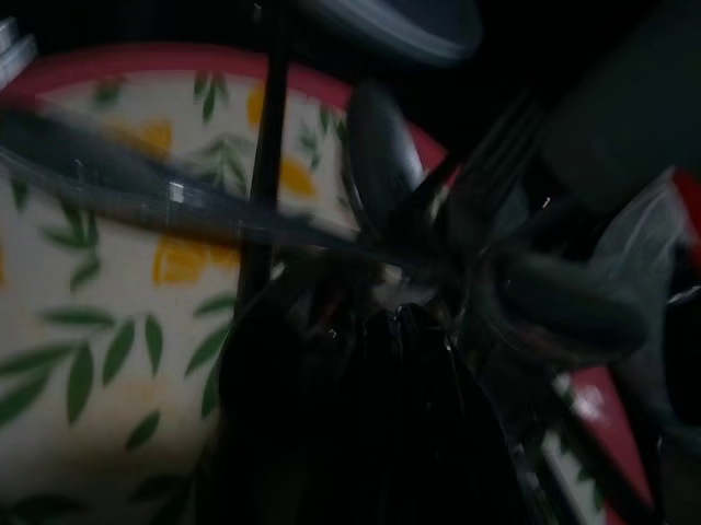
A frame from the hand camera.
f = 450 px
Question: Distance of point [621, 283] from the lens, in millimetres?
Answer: It's about 165mm away.

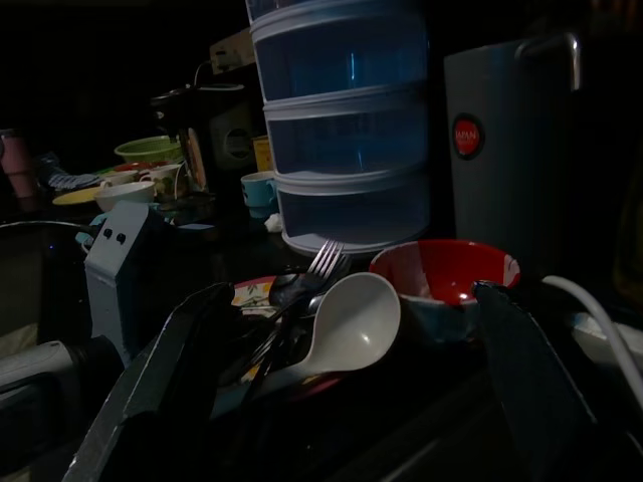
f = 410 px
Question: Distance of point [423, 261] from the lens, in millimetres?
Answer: It's about 413mm away.

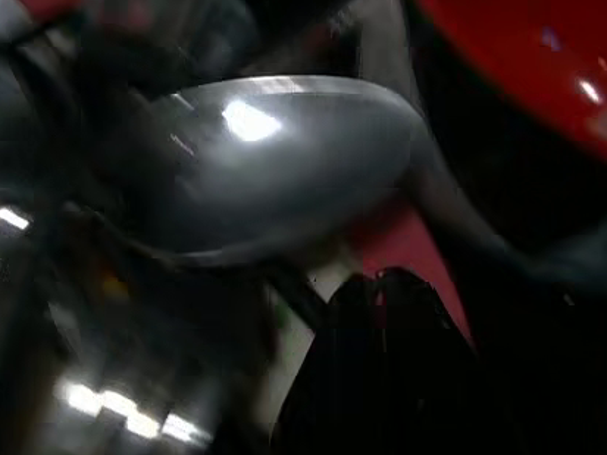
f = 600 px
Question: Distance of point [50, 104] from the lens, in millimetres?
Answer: It's about 121mm away.

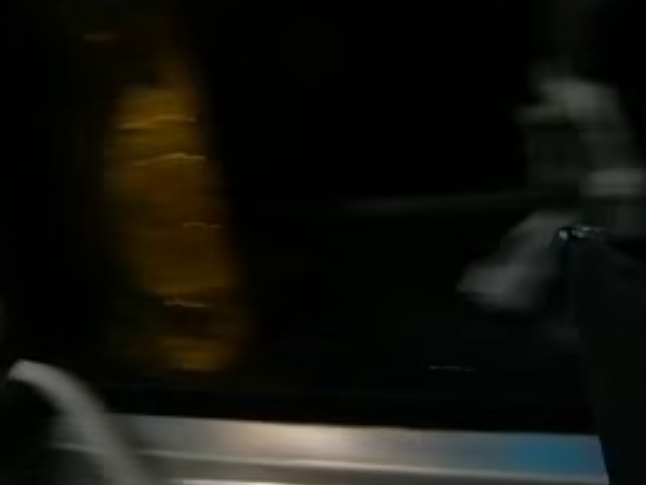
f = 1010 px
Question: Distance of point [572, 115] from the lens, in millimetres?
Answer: It's about 402mm away.

